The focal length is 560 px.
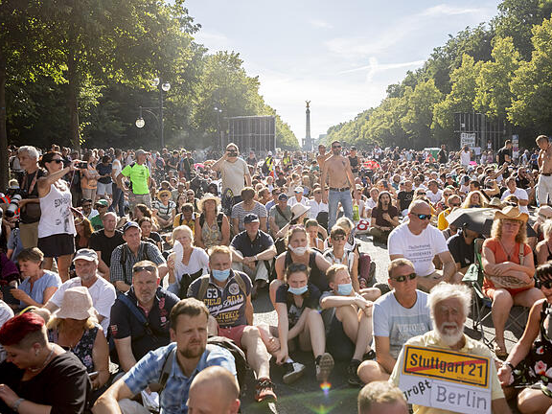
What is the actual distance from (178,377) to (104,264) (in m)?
4.48

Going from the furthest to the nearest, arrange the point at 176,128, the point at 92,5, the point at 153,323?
the point at 176,128, the point at 92,5, the point at 153,323

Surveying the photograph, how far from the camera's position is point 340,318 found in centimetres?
590

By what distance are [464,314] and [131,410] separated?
8.14 feet

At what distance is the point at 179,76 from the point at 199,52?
1630 inches

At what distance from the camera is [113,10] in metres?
18.9

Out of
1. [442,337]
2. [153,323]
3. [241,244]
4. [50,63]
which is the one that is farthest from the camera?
[50,63]

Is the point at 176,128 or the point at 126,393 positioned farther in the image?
the point at 176,128

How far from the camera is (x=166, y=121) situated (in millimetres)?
59060

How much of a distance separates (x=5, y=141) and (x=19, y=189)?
27.8 feet

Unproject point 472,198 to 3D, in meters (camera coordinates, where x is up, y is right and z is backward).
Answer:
(0.14, 3.41, -9.53)

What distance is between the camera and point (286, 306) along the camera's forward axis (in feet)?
19.9

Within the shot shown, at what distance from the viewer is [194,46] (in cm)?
6321

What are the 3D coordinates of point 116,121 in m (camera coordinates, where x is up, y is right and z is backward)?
(7.34, -13.61, -48.93)

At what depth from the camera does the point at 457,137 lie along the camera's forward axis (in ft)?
209

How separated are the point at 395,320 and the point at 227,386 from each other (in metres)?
2.28

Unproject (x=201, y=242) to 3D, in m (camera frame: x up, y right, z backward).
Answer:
(-0.62, -1.28, -9.80)

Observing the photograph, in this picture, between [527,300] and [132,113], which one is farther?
[132,113]

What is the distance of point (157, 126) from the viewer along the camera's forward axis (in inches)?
2294

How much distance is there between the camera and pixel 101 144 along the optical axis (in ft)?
162

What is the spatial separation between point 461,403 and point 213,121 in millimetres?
70273

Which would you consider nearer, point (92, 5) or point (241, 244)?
point (241, 244)

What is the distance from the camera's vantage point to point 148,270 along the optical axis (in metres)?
5.30
